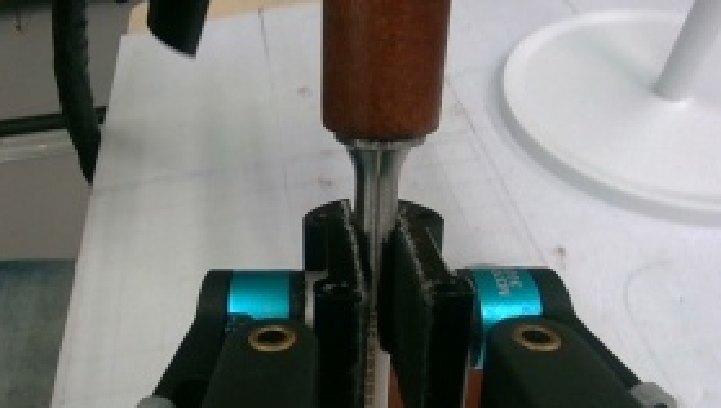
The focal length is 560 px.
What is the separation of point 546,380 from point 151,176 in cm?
32.7

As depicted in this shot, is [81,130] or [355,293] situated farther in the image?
[81,130]

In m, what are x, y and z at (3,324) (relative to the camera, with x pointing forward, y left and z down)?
(0.344, 0.234, 0.079)

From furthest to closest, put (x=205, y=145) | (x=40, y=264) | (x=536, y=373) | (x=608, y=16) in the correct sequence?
1. (x=608, y=16)
2. (x=40, y=264)
3. (x=205, y=145)
4. (x=536, y=373)

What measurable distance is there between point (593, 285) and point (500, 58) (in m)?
0.206

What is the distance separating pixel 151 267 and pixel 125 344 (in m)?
0.048

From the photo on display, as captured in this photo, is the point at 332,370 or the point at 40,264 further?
the point at 40,264

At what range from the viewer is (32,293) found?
1.195 ft

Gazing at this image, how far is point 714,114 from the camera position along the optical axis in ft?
1.194

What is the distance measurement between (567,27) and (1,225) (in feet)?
4.157

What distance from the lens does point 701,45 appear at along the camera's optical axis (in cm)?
34.6

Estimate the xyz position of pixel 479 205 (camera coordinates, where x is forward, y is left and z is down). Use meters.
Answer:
(0.326, -0.066, 0.001)

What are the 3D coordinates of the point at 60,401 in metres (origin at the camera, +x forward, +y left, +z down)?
(0.244, 0.139, 0.091)

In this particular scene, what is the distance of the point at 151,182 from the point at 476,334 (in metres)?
0.306

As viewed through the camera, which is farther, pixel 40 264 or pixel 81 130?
pixel 40 264

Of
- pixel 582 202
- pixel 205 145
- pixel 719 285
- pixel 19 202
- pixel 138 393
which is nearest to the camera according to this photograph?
pixel 138 393

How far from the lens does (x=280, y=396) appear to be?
0.185ft

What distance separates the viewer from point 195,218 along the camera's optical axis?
322 mm

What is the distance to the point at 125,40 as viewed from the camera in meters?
0.470

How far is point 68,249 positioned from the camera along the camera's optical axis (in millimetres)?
1167

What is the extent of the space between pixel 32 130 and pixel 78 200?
32.8 cm

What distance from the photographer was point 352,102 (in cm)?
9.3

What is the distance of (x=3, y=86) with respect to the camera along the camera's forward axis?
1.624m
